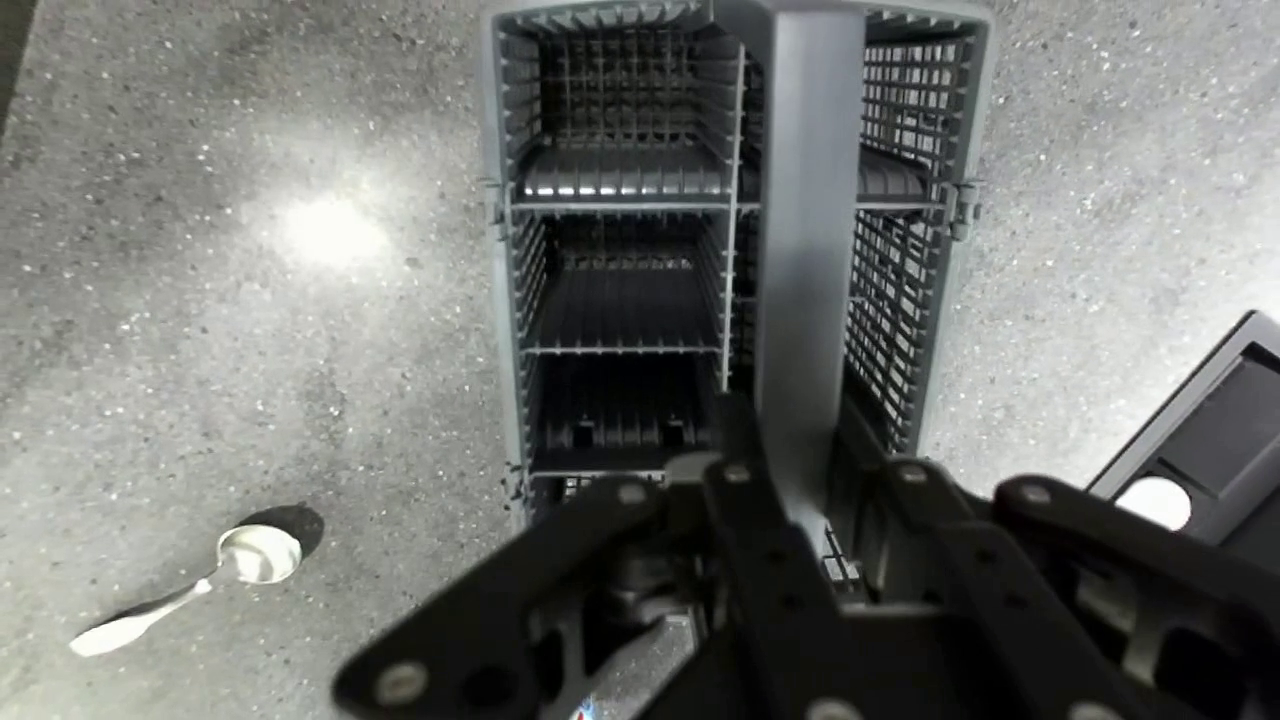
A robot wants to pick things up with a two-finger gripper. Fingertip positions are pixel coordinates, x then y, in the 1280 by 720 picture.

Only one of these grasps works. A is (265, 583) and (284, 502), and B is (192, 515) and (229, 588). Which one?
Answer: A

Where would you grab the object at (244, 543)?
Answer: [[206, 500], [323, 580]]

